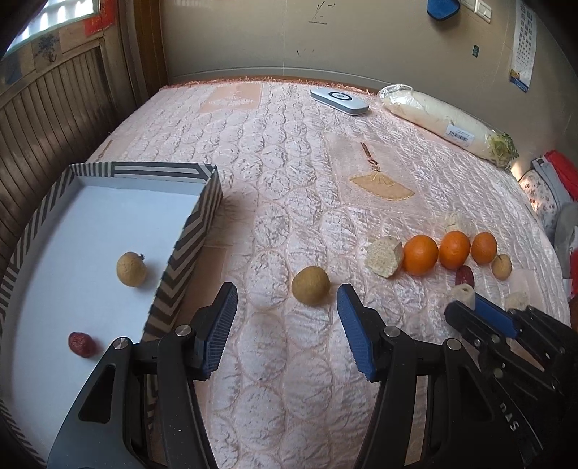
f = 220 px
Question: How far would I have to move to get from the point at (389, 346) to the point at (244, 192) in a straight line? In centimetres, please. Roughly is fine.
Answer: 17

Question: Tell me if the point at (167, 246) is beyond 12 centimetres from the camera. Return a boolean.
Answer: True

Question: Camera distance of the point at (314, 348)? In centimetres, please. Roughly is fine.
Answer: 13

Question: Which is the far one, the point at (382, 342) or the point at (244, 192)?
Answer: point at (244, 192)

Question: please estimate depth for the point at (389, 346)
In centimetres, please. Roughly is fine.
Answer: 7

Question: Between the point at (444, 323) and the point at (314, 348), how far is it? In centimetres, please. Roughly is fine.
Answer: 11

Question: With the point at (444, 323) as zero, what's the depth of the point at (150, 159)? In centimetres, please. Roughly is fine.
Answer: 9

